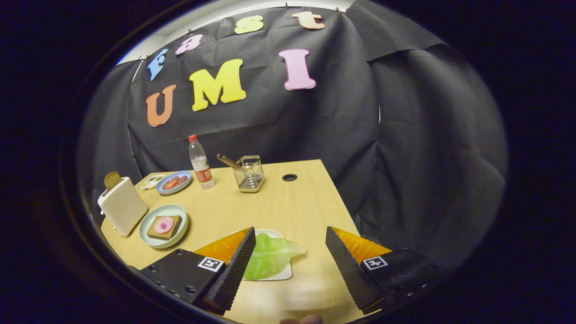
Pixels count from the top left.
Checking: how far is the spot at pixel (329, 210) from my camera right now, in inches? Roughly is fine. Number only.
14

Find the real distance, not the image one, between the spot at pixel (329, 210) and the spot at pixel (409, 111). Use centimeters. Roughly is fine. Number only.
57

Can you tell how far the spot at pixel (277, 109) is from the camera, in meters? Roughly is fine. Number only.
0.70

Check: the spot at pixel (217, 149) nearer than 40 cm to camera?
No

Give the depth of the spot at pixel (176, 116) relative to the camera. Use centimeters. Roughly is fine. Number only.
66

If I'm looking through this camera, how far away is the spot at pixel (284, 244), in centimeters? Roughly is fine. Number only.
24

